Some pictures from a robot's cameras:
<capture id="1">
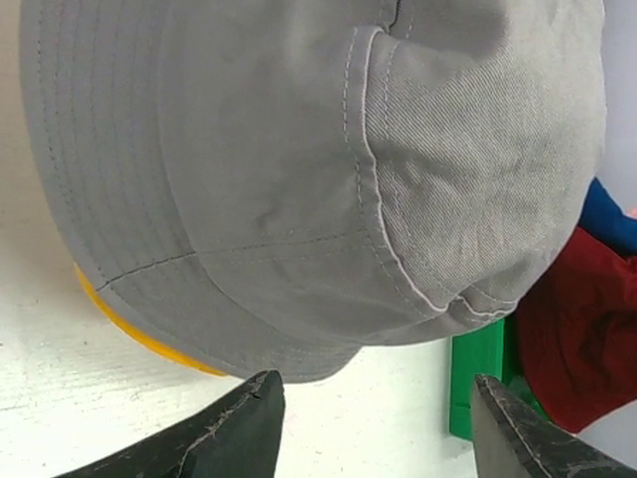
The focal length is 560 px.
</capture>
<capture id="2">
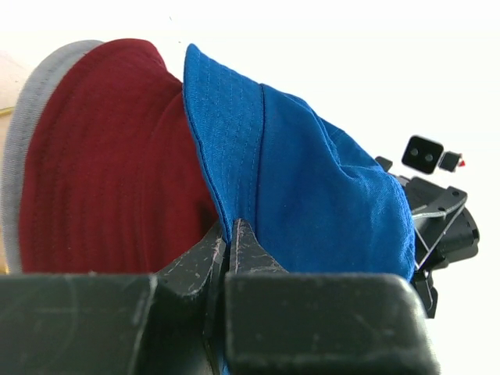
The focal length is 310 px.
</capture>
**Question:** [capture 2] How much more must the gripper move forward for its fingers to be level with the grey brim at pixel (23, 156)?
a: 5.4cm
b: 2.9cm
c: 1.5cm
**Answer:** b

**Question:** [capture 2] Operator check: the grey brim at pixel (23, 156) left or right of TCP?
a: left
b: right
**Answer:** a

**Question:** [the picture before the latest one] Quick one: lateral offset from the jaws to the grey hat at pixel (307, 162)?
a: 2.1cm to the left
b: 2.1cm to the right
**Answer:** a

